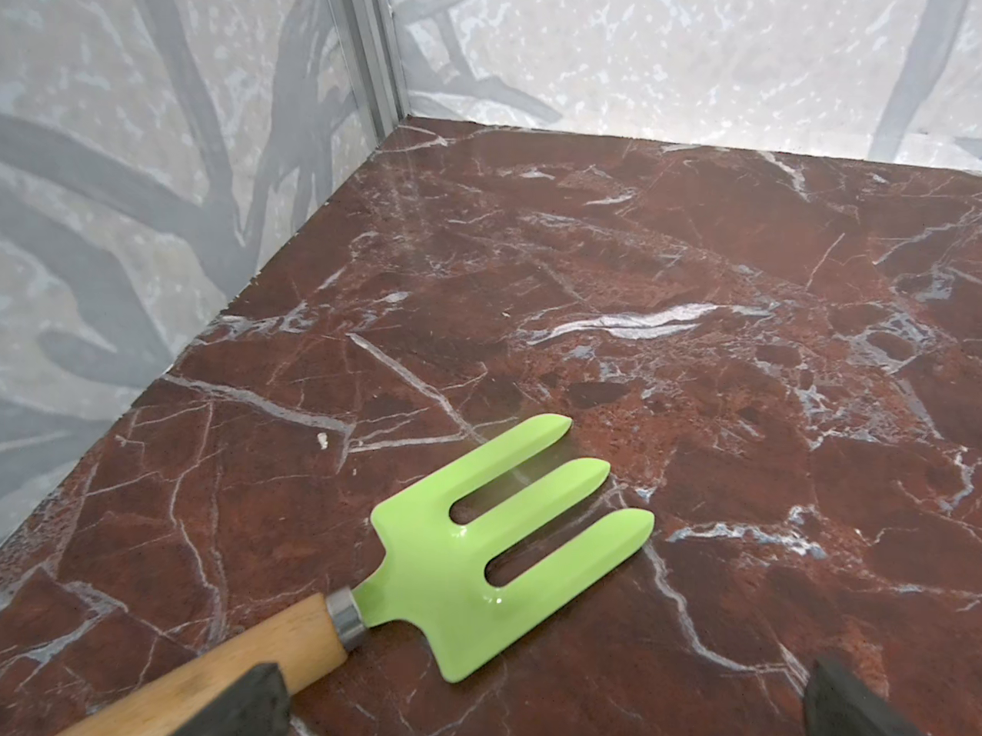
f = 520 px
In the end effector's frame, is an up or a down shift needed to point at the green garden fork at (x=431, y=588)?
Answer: down
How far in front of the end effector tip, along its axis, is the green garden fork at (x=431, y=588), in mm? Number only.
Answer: 67
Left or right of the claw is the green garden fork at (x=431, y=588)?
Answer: left
